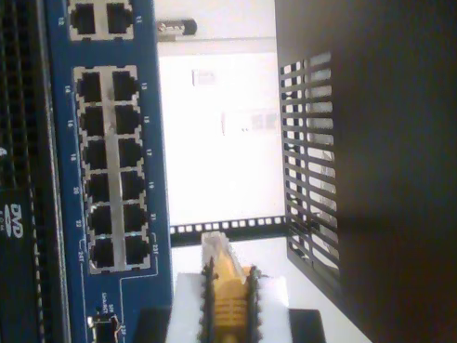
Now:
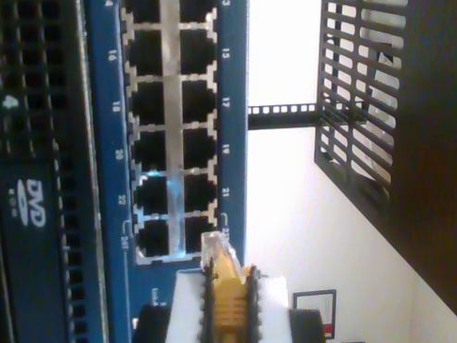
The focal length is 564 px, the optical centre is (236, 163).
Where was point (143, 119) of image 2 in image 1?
[92, 165]
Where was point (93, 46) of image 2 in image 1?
[57, 117]
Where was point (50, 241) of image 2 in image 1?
[26, 248]
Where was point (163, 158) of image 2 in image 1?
[107, 192]
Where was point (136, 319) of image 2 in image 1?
[90, 318]
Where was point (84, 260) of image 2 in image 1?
[49, 263]
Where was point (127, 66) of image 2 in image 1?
[80, 130]
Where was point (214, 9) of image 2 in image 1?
[137, 92]
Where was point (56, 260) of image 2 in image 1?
[30, 263]
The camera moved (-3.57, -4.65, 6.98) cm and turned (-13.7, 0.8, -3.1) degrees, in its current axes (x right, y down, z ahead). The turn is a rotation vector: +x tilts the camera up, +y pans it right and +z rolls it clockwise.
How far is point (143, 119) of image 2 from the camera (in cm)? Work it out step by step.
Same point in image 1: (92, 165)
Lens distortion: small
Without the rotation = (92, 165) rotated by (13.7, -0.8, 3.1) degrees = (83, 19)
Disparity in y = 19 − 119 = -100 px
Pixels from centre = 19 − 163 = -144 px
Depth = (focal length × move down − pixels from centre × move ahead) ÷ disparity = (564 × (-4.65) − (-144) × 6.98) ÷ (-100) = (-2622.6 − (-1005.12)) ÷ (-100) = -1617.48 ÷ (-100) = 16.2 cm
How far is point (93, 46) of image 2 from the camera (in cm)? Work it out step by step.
Same point in image 1: (57, 117)
Lens distortion: small
Without the rotation = (57, 117) rotated by (13.7, -0.8, 3.1) degrees = (45, -35)
Disparity in y = -35 − 46 = -81 px
Pixels from centre = -35 − 163 = -198 px
Depth = (focal length × move down − pixels from centre × move ahead) ÷ disparity = (564 × (-4.65) − (-198) × 6.98) ÷ (-81) = (-2622.6 − (-1382.04)) ÷ (-81) = -1240.56 ÷ (-81) = 15.3 cm
